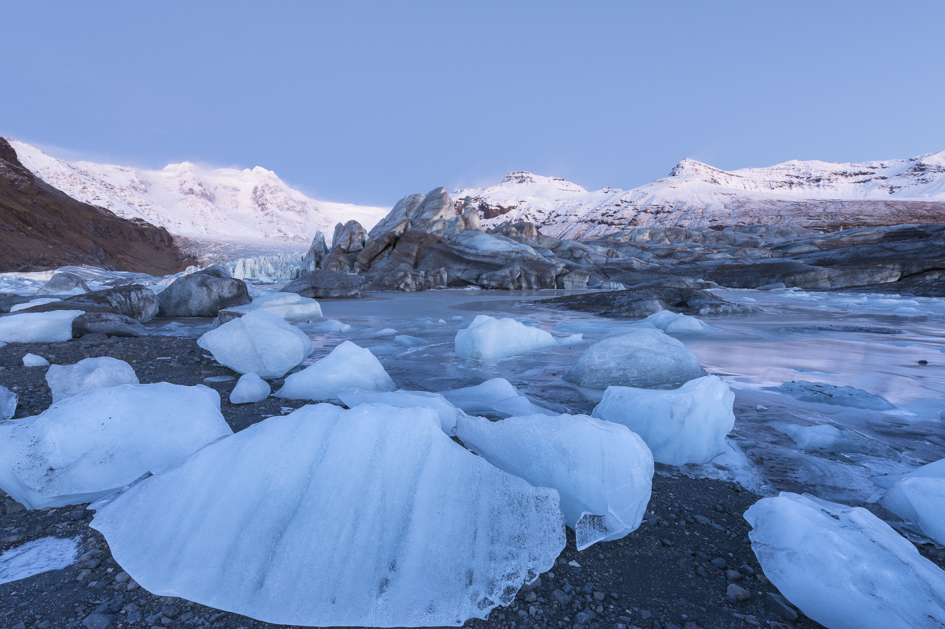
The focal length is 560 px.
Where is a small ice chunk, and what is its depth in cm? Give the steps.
Position in the image: (335, 525)
Endpoints: (96, 521), (563, 525)
Span in the image = √((563 − 96)² + (525 − 521)²) = 467 px
True span ≈ 115.0 cm
Distance from the camera = focal length × true span ÷ span in the image = 560 × 115.0 ÷ 467 = 137.9 cm
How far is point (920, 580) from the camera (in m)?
1.261
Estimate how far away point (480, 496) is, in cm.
142.9
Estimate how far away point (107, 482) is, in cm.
154.6
